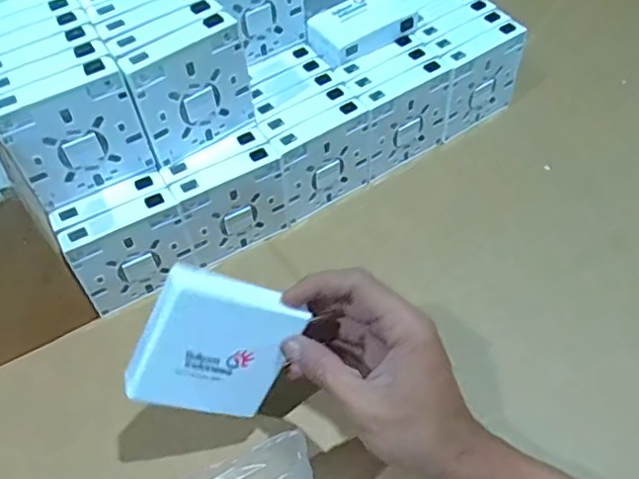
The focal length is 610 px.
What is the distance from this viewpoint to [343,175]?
533 mm

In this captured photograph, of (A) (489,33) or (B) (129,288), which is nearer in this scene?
(B) (129,288)

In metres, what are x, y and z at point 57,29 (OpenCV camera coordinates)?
(-0.181, -0.146, 0.421)

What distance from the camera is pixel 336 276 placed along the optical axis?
35.5 centimetres

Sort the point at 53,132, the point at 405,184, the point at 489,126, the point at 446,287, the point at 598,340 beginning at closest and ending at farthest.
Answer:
the point at 53,132 → the point at 598,340 → the point at 446,287 → the point at 405,184 → the point at 489,126

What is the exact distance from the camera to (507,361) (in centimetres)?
43.7

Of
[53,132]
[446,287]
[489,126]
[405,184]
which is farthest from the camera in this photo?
[489,126]

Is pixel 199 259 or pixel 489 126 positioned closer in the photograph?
pixel 199 259

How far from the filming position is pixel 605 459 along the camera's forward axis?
0.397m

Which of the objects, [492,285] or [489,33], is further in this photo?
[489,33]

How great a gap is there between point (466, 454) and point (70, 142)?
0.319 m

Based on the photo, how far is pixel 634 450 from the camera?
0.401 meters

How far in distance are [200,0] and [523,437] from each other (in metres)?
0.380

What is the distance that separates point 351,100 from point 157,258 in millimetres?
202

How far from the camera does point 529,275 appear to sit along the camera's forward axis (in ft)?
1.580

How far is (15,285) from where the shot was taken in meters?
0.400

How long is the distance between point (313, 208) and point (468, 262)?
14.0 centimetres

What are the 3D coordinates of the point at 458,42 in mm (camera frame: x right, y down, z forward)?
(122, -172, 542)

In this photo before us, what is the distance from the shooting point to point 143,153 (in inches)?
17.60

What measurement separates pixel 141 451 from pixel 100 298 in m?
0.125

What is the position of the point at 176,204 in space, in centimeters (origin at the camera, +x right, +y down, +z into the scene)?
(-10.5, -2.5, 44.4)

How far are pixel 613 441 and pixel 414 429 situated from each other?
0.165 m

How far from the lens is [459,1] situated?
57.7 centimetres
